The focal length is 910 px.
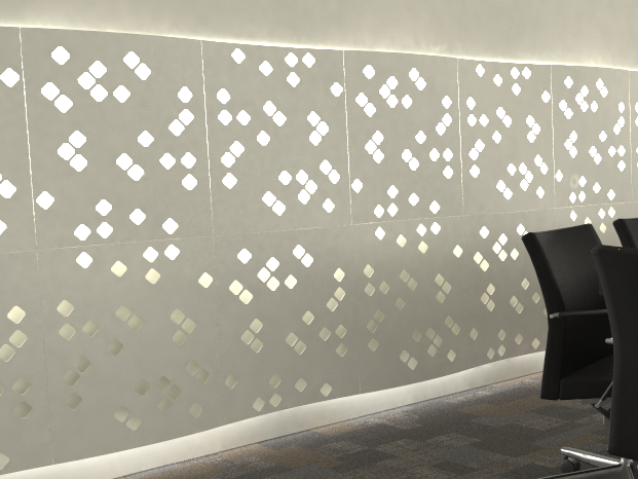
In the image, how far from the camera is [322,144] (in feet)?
11.0

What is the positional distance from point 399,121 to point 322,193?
476 mm

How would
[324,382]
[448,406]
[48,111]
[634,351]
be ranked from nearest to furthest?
[634,351] < [48,111] < [324,382] < [448,406]

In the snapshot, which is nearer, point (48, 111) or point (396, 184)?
point (48, 111)

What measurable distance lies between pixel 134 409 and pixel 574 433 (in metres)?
1.51

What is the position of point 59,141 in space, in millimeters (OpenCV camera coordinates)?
(-779, -294, 2782)

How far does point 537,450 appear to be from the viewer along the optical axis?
2971mm

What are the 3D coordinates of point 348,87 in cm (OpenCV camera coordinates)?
(11, -57, 343)

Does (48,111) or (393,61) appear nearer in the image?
(48,111)

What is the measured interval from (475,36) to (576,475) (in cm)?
211

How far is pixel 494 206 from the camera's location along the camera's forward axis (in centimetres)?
388

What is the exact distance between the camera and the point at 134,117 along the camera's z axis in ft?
9.57

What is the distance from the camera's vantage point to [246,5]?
323 centimetres

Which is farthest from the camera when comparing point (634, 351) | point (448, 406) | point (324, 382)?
point (448, 406)

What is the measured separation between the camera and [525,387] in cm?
390

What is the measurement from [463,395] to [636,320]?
2.07 m

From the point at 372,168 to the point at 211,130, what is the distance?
0.71 metres

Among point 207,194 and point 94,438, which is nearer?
point 94,438

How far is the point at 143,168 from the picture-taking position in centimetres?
295

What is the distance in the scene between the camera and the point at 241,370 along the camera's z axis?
10.4ft

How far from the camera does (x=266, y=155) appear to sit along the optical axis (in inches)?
126

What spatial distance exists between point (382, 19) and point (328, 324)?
4.01ft

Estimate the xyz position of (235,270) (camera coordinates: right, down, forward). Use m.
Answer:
(-0.28, 0.11, 3.14)
